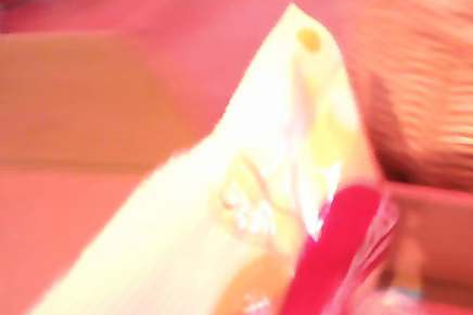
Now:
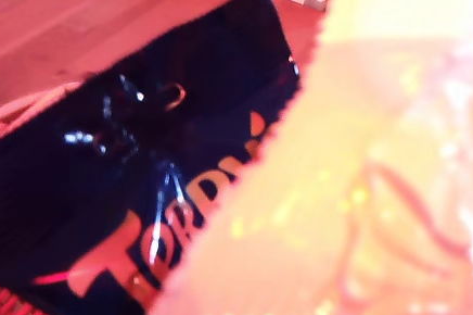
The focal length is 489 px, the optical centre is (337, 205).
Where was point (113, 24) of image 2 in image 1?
out of view
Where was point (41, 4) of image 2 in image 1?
out of view
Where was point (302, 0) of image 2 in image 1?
out of view
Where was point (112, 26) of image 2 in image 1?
out of view
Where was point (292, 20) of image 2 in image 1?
out of view
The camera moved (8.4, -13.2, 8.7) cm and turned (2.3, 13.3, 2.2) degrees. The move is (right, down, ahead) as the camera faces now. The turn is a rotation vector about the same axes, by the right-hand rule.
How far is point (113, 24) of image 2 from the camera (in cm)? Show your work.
Same point in image 1: out of view, so can't triangulate
Depth by eye ≈ 42.0 cm
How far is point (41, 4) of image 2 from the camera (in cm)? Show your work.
Same point in image 1: out of view, so can't triangulate
Depth by eye ≈ 42.3 cm
